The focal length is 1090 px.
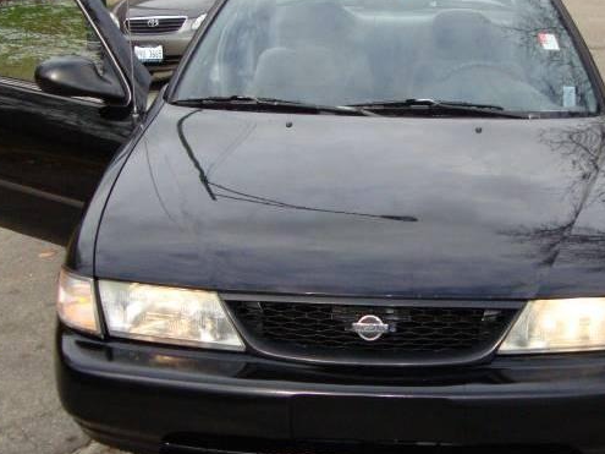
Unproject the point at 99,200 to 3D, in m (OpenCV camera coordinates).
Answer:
(-0.59, -0.08, 3.21)

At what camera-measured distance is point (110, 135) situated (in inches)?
163

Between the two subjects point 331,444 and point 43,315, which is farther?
point 43,315

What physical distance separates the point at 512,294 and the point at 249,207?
783 mm

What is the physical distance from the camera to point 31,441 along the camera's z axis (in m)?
3.71

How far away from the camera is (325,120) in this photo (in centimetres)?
363

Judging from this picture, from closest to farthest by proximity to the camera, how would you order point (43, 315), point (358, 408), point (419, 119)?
point (358, 408)
point (419, 119)
point (43, 315)

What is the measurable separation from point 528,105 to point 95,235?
161 cm

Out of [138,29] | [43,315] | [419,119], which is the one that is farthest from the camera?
[138,29]

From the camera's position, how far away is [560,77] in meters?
3.92

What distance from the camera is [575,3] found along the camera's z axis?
20852 mm

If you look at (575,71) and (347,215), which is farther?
(575,71)

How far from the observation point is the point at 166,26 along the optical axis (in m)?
10.6

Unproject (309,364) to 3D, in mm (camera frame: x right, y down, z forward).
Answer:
(19, 344, 2753)

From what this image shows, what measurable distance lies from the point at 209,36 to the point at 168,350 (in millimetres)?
1692

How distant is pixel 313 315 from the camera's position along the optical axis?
9.09 ft

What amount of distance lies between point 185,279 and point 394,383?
23.5 inches

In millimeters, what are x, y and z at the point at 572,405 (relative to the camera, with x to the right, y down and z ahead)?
(674, 445, 2696)

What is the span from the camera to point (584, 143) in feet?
11.4

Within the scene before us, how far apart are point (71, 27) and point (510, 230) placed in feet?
8.39

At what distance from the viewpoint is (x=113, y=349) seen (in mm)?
2890

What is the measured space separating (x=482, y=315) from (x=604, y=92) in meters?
1.49

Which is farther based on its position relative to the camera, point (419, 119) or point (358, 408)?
point (419, 119)
